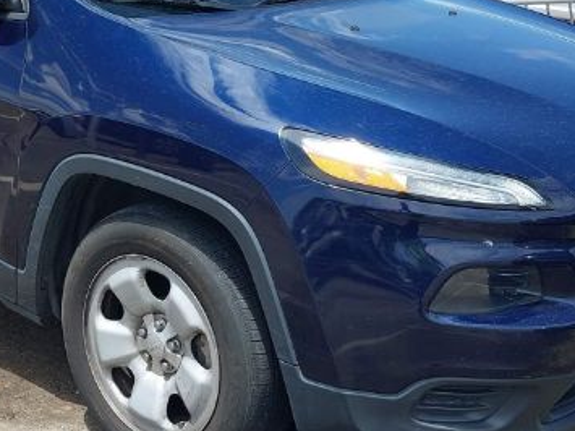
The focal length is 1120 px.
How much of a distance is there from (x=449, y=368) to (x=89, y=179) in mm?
1159

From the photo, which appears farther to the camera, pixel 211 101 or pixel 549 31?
pixel 549 31

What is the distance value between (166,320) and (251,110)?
0.67 metres

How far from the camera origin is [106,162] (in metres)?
3.06

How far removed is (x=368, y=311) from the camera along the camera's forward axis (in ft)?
8.90

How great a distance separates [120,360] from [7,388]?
725 millimetres

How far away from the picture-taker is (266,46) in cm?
310

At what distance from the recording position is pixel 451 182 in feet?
8.87

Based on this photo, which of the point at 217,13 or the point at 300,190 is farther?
the point at 217,13

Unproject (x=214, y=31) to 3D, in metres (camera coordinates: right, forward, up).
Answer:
(-0.21, 3.16, 0.52)

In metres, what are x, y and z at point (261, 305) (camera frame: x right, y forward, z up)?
(-0.07, 2.88, -0.23)

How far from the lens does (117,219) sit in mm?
3117

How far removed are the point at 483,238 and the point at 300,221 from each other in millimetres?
434

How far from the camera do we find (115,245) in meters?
3.11

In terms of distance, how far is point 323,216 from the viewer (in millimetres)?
2698

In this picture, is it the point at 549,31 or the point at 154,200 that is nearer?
the point at 154,200

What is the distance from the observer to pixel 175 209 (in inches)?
120

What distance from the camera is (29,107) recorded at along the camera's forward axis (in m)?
3.22

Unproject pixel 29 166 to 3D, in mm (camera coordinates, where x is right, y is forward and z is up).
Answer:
(-758, 3264, 145)

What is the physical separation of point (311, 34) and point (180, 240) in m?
0.75

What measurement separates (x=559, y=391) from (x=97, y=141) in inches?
53.9
